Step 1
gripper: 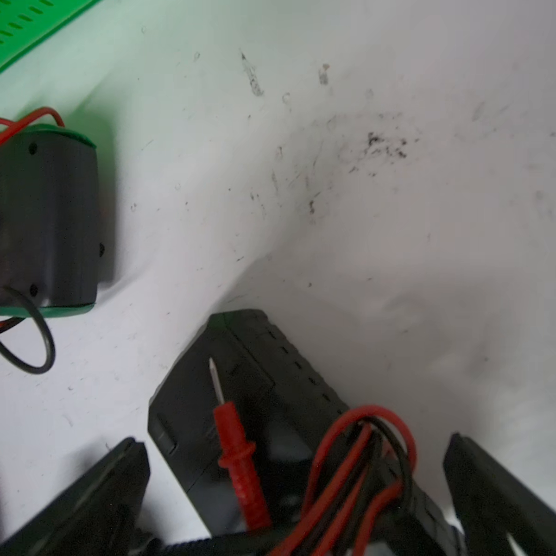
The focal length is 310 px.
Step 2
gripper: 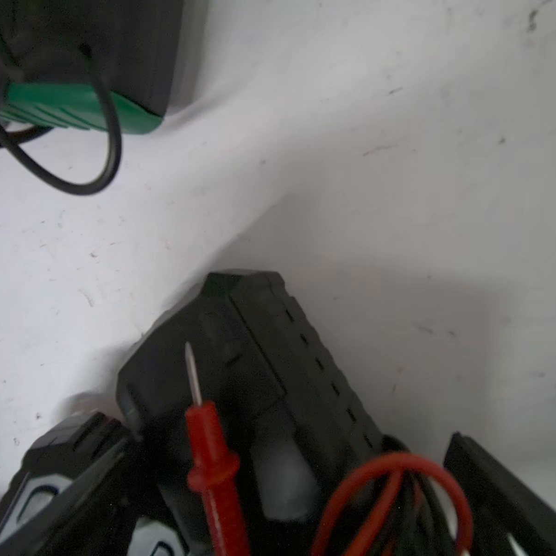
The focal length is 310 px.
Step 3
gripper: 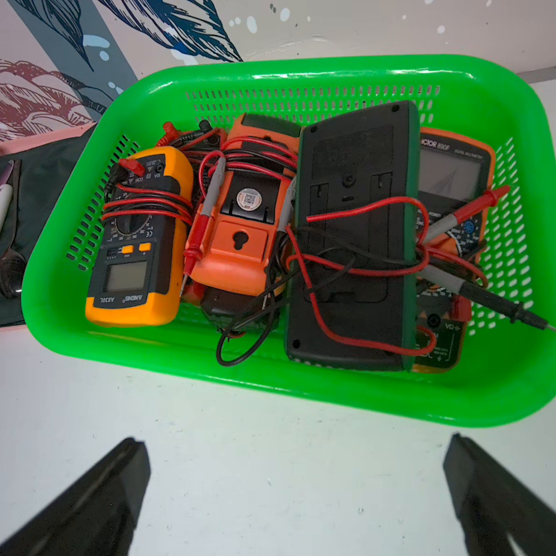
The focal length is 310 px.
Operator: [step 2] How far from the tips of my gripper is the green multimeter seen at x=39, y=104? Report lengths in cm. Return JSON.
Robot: {"answer_cm": 12.2}
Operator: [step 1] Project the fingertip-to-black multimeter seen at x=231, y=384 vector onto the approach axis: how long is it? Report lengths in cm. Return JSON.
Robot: {"answer_cm": 1.4}
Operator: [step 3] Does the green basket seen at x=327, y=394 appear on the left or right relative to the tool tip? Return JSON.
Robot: {"answer": "right"}
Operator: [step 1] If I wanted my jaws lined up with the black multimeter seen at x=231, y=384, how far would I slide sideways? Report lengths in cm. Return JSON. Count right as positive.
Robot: {"right_cm": -2.1}
